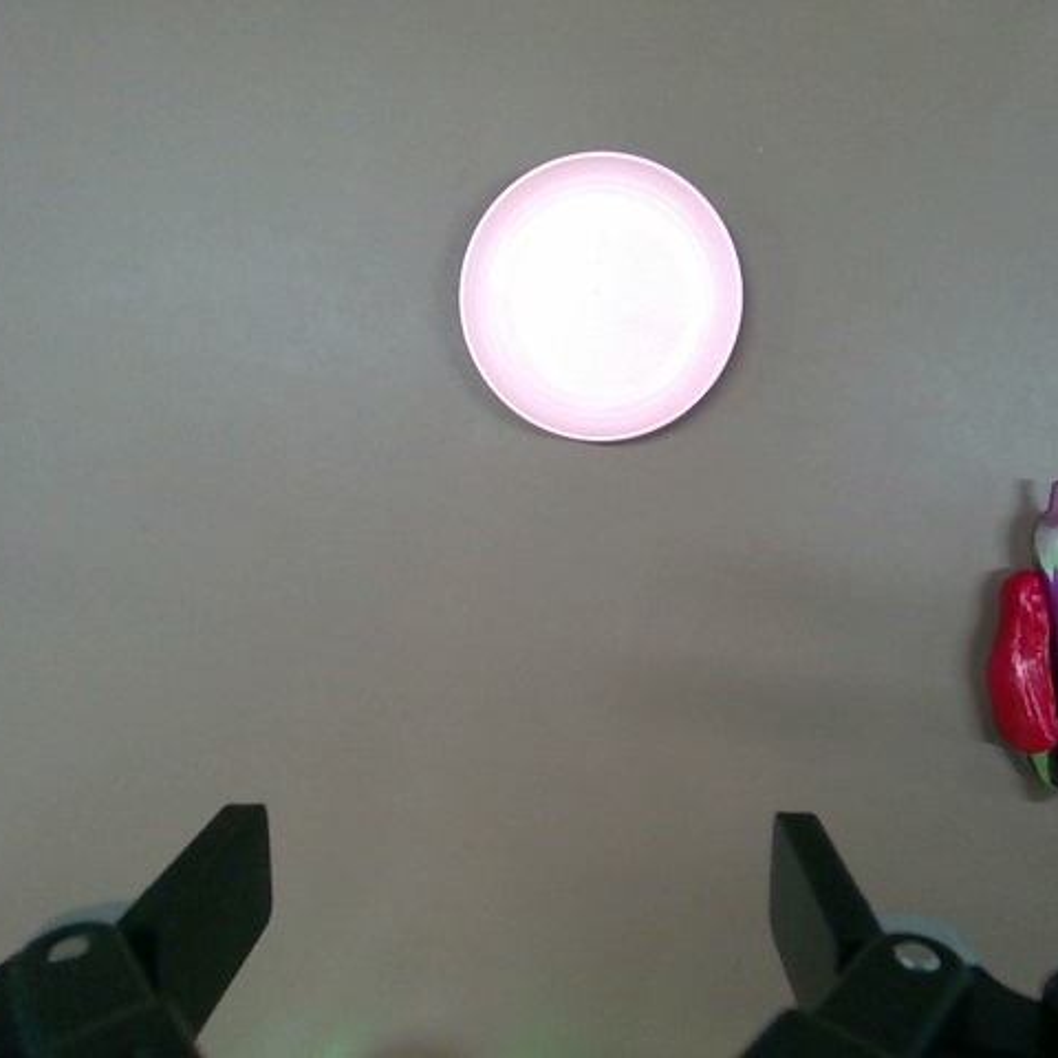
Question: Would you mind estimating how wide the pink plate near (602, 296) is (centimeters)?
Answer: 19.8 cm

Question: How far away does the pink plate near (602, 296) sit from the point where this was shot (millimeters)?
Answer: 617 mm

